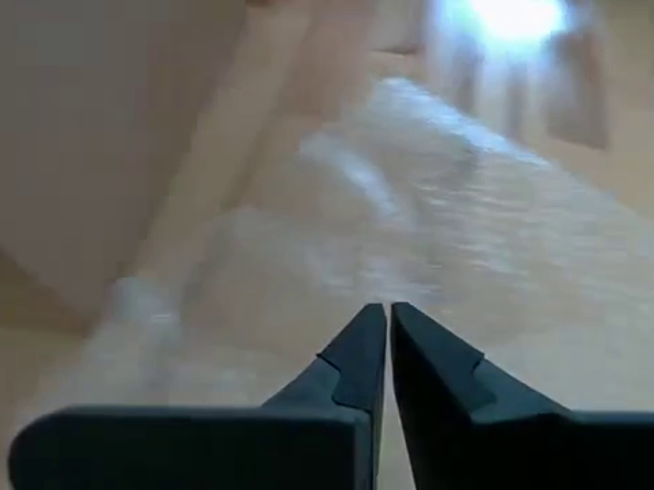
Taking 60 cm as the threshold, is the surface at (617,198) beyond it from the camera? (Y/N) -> N
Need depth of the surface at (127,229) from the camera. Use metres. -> I'd estimate 0.224 m.
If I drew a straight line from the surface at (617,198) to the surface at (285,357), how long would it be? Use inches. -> Looks like 8.7 in.
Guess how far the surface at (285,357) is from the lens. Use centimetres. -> It's roughly 20.9 cm from the lens.
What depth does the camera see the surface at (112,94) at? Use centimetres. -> 19.5 cm or so.
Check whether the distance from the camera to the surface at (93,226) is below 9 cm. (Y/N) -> N
